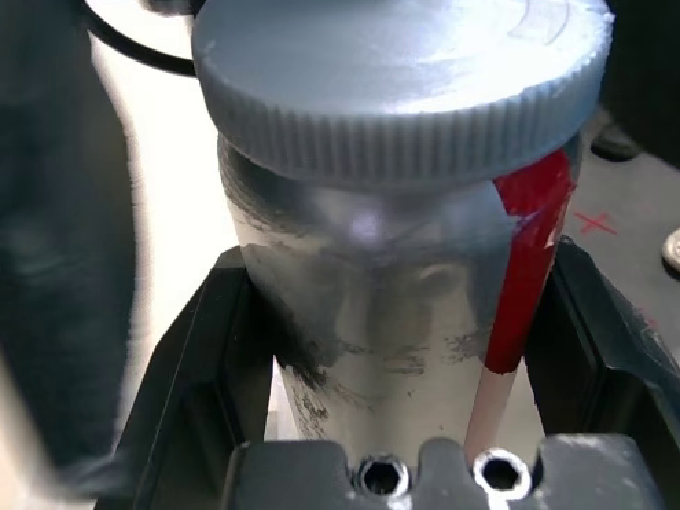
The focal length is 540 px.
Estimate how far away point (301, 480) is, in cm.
6.3
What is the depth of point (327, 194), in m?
0.076
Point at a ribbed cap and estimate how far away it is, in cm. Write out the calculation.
Pixel: (382, 62)
Edges: (195, 62), (603, 62)
Apparent size = 603 − 195 = 408 px
Real size ≈ 5.5 cm
Depth = focal length × real size ÷ apparent size = 540 × 5.5 ÷ 408 = 7.3 cm
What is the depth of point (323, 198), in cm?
7.6
